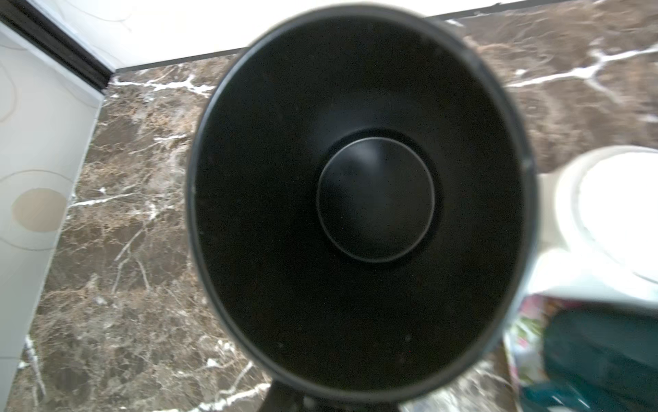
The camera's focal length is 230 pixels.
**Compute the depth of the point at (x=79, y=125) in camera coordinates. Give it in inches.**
14.5 in.

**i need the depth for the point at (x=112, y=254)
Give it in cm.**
26.7 cm.

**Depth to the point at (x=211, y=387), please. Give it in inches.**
8.3 in.

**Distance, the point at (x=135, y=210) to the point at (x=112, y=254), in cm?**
5.2 cm.

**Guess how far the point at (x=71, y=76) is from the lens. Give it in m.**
0.351 m.

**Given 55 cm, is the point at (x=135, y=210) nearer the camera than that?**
Yes.

